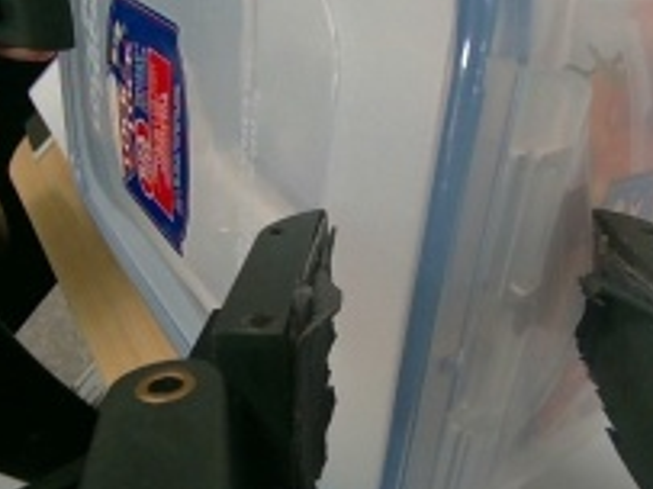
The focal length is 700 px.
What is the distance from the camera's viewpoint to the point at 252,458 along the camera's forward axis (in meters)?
0.074

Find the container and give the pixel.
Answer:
[361, 85]

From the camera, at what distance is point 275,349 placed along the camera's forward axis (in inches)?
2.84

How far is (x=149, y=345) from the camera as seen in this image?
31.5 centimetres

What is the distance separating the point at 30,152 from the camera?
1.667ft

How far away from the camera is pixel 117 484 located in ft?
0.186

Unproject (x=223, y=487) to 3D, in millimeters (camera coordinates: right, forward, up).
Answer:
(-8, 57, -19)

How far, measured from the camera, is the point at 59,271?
0.395 meters

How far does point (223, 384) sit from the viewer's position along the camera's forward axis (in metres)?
0.068

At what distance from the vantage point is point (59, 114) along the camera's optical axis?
1.550 ft
